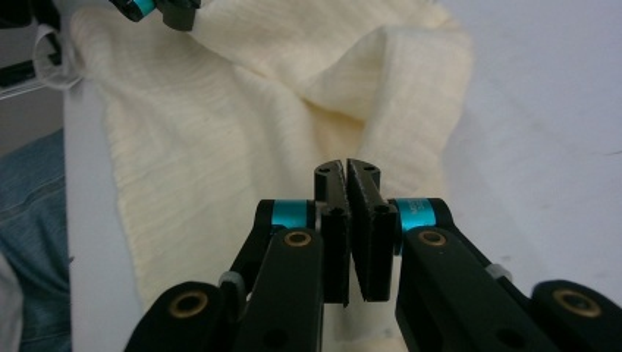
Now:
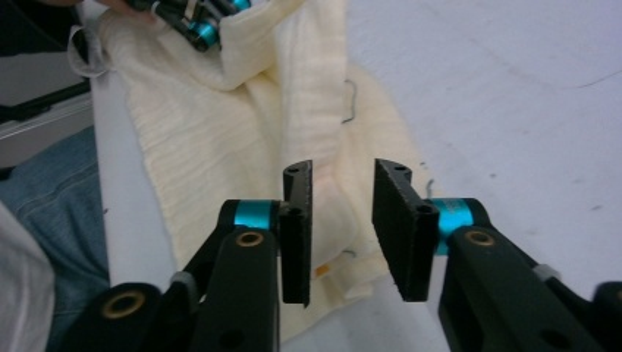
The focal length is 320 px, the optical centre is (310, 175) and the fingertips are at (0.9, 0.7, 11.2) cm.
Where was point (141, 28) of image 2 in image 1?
[119, 30]
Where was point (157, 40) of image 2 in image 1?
[138, 43]
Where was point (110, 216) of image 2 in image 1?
[76, 265]
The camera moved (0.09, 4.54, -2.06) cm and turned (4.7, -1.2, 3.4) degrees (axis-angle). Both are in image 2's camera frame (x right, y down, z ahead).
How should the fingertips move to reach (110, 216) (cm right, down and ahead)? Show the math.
In image 1: (76, 265)
Lens distortion: small
Without the rotation = (76, 265) rotated by (-4.7, 1.2, -3.4) degrees = (86, 306)
Parallax in y = 306 - 216 = 90 px
Pixels from centre = 306 - 175 = 131 px
Depth = (focal length × move down - pixels from centre × move ahead) / parallax = (320 × 4.54 - 131 × (-2.06)) / 90 = (1452.8 - (-269.86)) / 90 = 1722.66 / 90 = 19.1 cm
Right of the camera = (x - centre x) × depth / focal length = (110 - 310) × 19.1 / 320 = -11.9 cm
Down from the camera = (y - centre y) × depth / focal length = (216 - 175) × 19.1 / 320 = 2.4 cm
From the fingertips = (right, down, depth) - fingertips = (-11.9, 2.4, 19.1) - (0.9, 0.7, 11.2) = (-12.8, 1.7, 7.9) cm
Is that point where the fingertips would close? no
